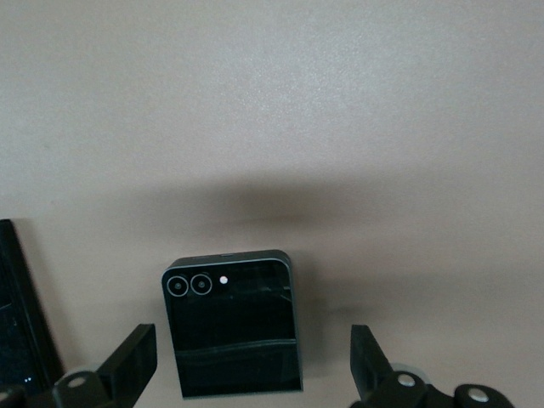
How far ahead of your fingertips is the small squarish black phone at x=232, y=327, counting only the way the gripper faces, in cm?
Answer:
1.9 centimetres
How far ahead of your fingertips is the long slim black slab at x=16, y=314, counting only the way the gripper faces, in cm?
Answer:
2.7 centimetres
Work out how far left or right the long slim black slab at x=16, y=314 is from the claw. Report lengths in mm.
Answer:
141 millimetres left
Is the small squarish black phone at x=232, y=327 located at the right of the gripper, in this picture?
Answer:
nope
